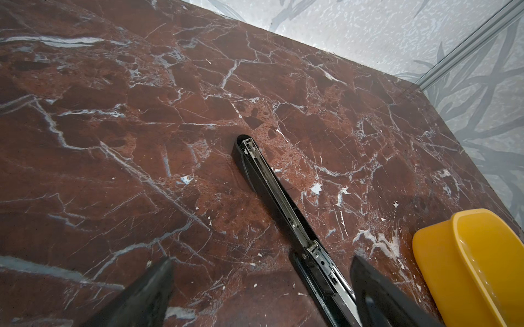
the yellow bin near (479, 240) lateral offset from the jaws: 356 mm to the right.
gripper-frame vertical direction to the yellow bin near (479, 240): Down.
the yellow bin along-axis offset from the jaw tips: 147 mm.
